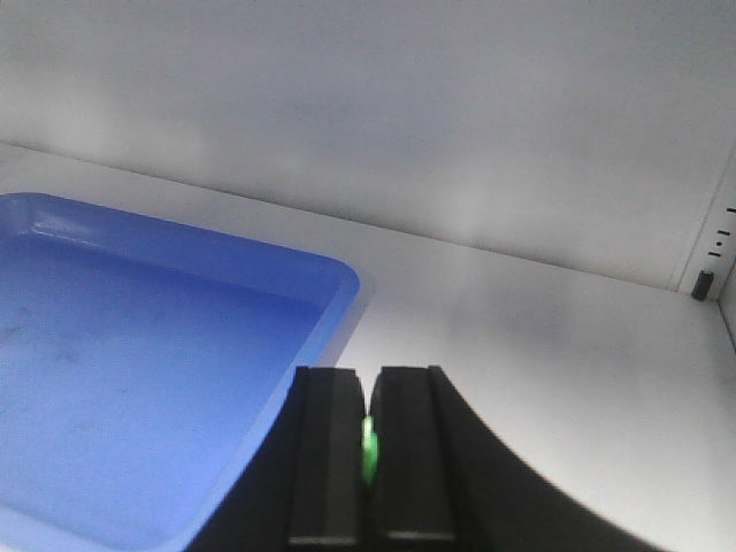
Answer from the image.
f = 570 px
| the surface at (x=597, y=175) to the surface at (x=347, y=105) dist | 22.4 cm. |
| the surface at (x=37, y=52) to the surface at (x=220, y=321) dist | 41.1 cm. |
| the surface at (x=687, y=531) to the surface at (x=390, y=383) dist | 26.5 cm. |
